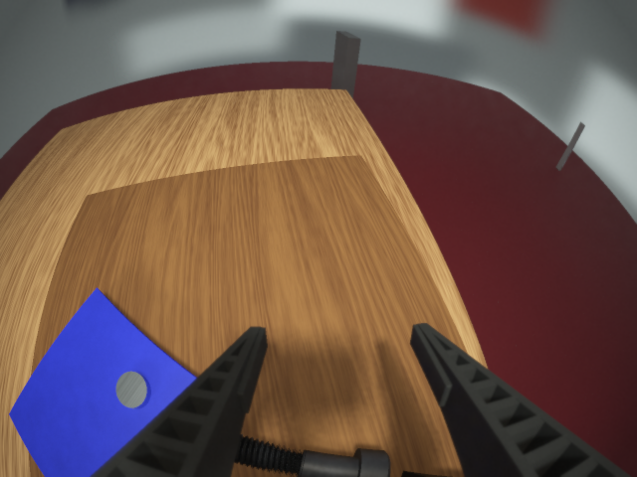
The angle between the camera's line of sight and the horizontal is 49 deg.
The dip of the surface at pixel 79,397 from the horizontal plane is 0 deg.
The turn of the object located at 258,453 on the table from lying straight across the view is 11 deg.
